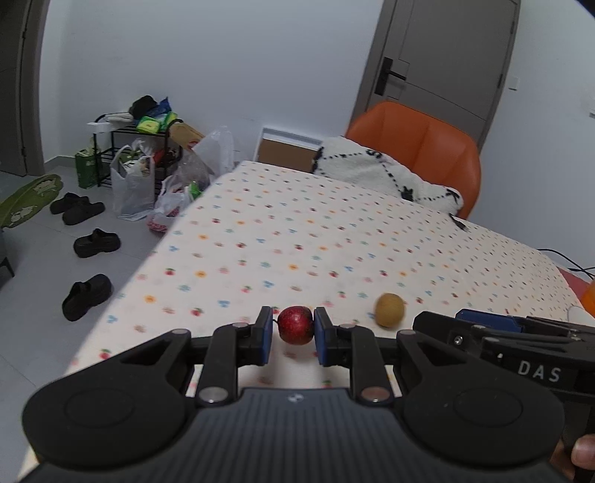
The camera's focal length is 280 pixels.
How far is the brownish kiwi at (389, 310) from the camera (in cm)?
21.8
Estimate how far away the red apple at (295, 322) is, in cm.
14.7
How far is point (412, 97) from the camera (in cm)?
131.4
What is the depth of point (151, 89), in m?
1.370
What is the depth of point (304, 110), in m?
1.439
